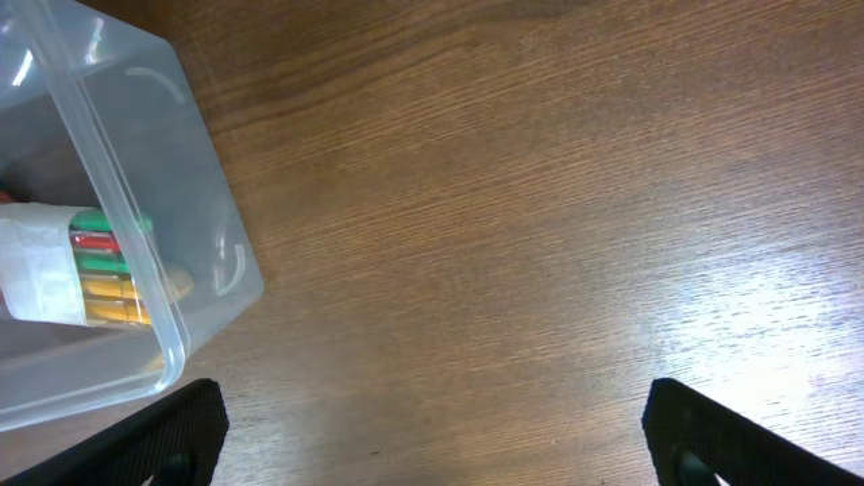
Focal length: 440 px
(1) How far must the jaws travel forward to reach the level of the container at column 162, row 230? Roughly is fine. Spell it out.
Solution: One hundred eight millimetres
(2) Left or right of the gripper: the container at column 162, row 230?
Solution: Left
